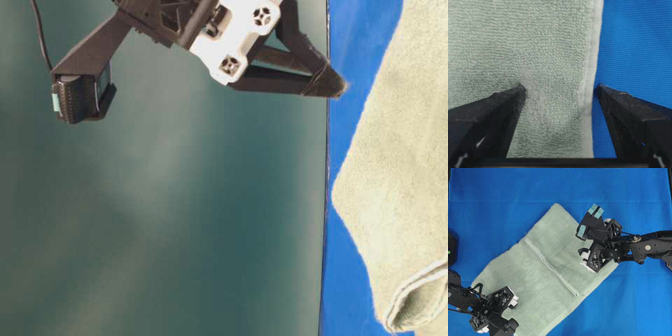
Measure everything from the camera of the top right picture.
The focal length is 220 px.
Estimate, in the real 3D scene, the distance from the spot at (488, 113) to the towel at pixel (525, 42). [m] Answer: 0.064 m
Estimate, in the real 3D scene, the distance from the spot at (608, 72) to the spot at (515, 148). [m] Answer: 0.093 m
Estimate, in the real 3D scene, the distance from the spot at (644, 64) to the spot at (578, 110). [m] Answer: 0.060 m
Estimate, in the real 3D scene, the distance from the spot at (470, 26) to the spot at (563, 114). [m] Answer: 0.090 m
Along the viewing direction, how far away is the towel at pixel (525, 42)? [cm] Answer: 15.2 cm
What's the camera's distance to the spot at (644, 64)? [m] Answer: 0.165 m
